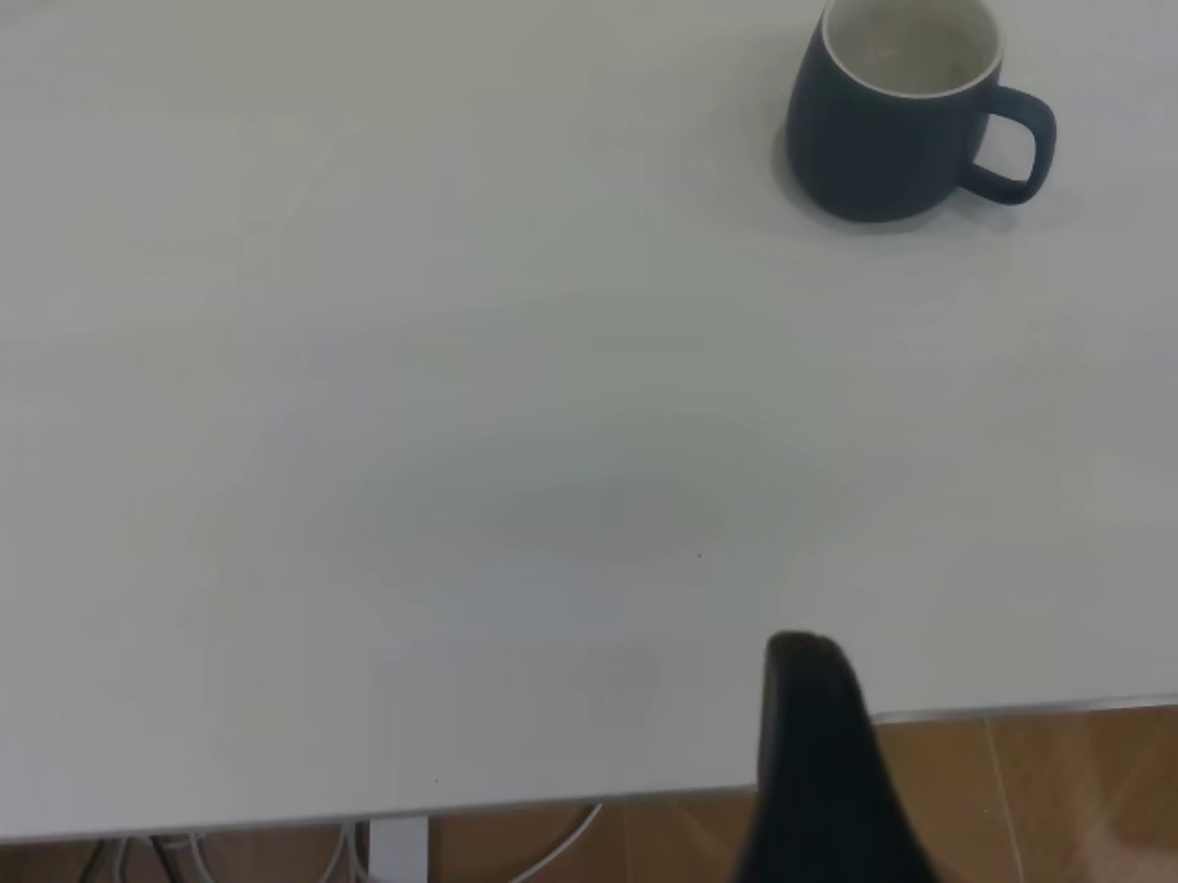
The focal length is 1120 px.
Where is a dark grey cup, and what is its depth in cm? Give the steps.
Location: (895, 113)
Edge pixels: (788, 111), (1051, 111)
Size in pixels = 1051 - 788 = 263 px
True size ≈ 10.9 cm
Distance = focal length * true size / size in pixels = 1120 * 10.9 / 263 = 46.4 cm
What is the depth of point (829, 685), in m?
0.109
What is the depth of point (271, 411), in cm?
47.3
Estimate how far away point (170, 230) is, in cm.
51.1
